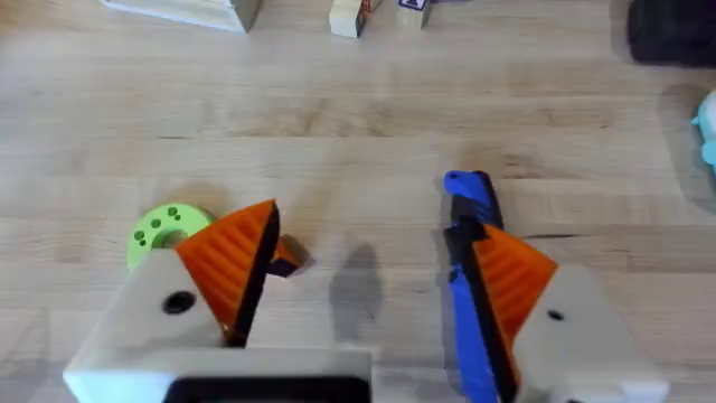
Of the screwdriver at (472, 345) and point (227, 175), which has the smaller depth?

That's the screwdriver at (472, 345).

Point (695, 294) is how far from the camera?

Roughly 37.6 centimetres.

How long would a straight line from point (413, 95) to the screwdriver at (472, 345) be?

Somewhere around 25.7 centimetres.

What's the 3D distance point (695, 294) to point (576, 219)?

~12.1 centimetres

Depth reading at point (576, 219)?

About 40.0 centimetres from the camera.

Give me the direct distance from point (227, 175) to point (292, 74).

My estimate is 13.3 centimetres.

